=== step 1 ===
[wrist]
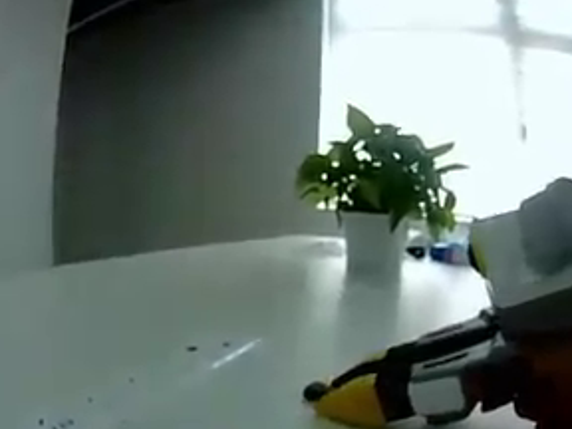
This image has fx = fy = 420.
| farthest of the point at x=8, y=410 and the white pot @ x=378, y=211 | white pot @ x=378, y=211 |
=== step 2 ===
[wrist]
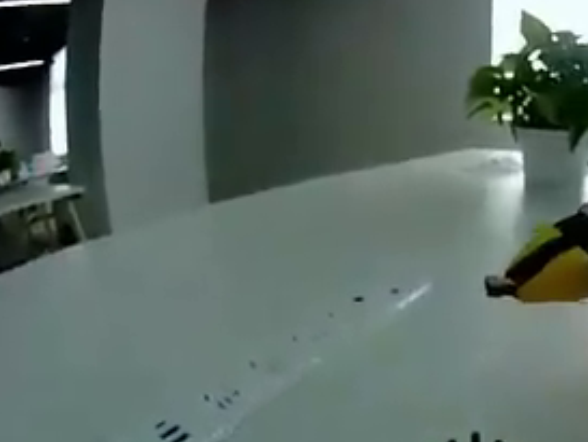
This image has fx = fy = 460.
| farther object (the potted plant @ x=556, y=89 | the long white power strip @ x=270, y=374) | potted plant |
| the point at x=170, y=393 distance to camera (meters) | 0.26 |
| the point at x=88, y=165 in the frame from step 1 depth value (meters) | 2.89 |
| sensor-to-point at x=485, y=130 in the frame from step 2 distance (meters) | 2.09 |
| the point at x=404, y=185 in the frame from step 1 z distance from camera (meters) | 0.84 |
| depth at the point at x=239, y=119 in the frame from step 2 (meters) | 3.13 |
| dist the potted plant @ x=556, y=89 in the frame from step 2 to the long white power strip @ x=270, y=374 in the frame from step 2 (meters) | 0.71 |
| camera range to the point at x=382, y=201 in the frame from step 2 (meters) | 0.78 |
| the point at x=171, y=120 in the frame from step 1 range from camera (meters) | 2.64 |
